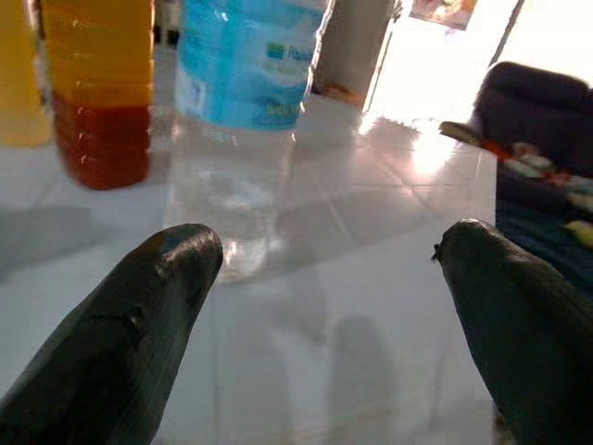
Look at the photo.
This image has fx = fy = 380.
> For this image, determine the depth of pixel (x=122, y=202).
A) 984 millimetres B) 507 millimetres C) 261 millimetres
C) 261 millimetres
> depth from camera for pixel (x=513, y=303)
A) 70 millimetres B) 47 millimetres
A) 70 millimetres
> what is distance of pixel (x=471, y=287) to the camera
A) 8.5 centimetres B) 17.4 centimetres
A) 8.5 centimetres
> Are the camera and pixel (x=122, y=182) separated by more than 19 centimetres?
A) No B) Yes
B) Yes
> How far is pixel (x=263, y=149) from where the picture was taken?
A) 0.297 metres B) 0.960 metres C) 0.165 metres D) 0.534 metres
C) 0.165 metres
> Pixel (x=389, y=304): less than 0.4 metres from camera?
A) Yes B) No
A) Yes
